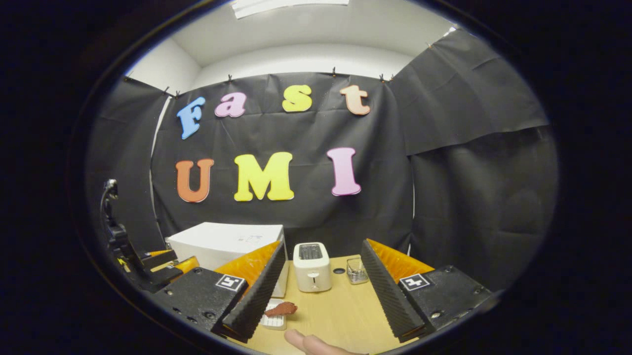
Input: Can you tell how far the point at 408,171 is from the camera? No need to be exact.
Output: About 90 centimetres.
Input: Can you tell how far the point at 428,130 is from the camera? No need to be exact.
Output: About 68 centimetres.
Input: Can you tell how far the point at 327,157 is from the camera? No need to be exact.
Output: About 90 centimetres.
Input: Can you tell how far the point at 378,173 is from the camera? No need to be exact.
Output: About 90 centimetres.
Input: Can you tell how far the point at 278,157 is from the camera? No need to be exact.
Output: About 88 centimetres.
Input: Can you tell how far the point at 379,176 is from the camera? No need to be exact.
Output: About 90 centimetres.
